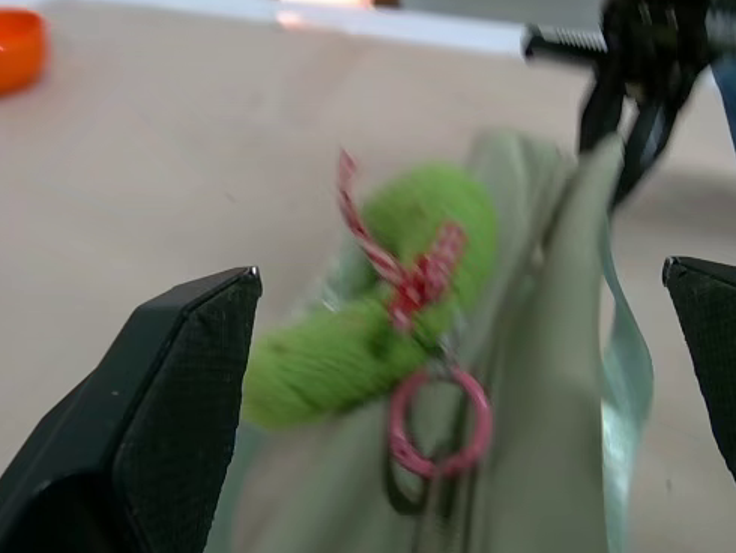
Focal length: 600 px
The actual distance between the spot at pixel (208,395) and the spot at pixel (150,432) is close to 0.6 inches.
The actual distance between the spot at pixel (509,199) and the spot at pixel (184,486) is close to 6.0 inches.
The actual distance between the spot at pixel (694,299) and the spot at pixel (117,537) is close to 3.3 inches.
